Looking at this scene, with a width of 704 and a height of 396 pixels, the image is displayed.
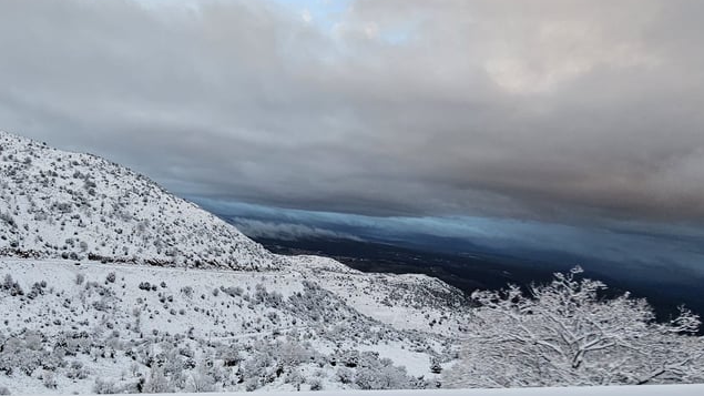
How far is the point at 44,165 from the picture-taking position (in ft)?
109

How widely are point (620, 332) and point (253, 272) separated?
23.4 meters

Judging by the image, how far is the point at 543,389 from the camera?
3.07 m

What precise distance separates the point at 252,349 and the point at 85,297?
7.70 metres

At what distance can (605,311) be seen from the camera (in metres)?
12.8

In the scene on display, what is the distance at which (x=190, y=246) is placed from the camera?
3196cm

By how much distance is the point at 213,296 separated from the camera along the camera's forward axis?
24.7 metres

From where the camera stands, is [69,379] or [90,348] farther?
[90,348]

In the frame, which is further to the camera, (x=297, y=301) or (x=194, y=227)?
(x=194, y=227)

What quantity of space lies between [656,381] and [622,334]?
3.40ft

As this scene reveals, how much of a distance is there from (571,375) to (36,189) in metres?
29.1

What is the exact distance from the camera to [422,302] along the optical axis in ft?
163

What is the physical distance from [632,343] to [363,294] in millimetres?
33898

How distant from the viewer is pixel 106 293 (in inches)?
783

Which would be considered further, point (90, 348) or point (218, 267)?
point (218, 267)

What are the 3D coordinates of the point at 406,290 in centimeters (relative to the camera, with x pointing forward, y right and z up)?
(5565, 481, -943)

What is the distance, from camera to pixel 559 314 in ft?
42.4

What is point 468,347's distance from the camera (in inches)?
511

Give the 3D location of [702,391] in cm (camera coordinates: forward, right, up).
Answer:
(342, 187, -109)

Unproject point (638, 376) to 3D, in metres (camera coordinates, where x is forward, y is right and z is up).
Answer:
(12.00, 5.46, -3.61)

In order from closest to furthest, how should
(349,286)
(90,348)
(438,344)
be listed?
(90,348) < (438,344) < (349,286)

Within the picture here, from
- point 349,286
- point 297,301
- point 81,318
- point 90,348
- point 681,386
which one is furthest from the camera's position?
point 349,286

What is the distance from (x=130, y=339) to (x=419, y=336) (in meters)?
15.8
